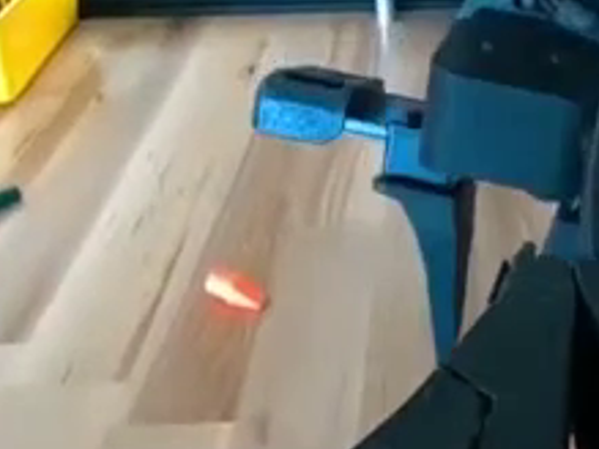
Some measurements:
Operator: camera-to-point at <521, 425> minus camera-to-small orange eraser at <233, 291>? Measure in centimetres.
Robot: -32.2
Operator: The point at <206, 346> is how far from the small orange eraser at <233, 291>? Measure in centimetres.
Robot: 2.7
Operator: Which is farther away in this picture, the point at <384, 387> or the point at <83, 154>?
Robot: point at <83, 154>
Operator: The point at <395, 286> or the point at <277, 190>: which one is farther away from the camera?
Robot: point at <277, 190>
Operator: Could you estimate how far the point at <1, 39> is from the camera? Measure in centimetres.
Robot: 53.9
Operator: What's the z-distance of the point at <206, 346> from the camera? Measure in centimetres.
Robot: 37.0
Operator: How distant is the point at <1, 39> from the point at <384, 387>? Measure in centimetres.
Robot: 32.7
